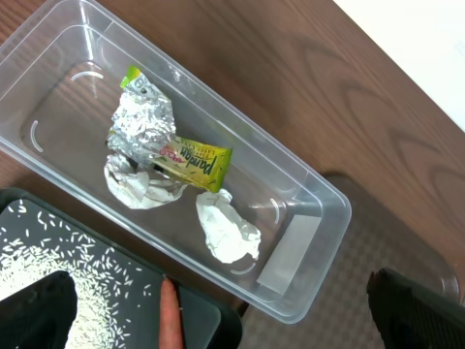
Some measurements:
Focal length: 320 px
Input: what is distance of the yellow-green wrapper @ (193,160) to the camera
Report lengths in cm. Just the number.
Output: 32.2
Input: What lateral offset separates the yellow-green wrapper @ (193,160) from the gripper's fingertips? Report lengths in cm. Just the number. Positive means left.
Output: 2.7
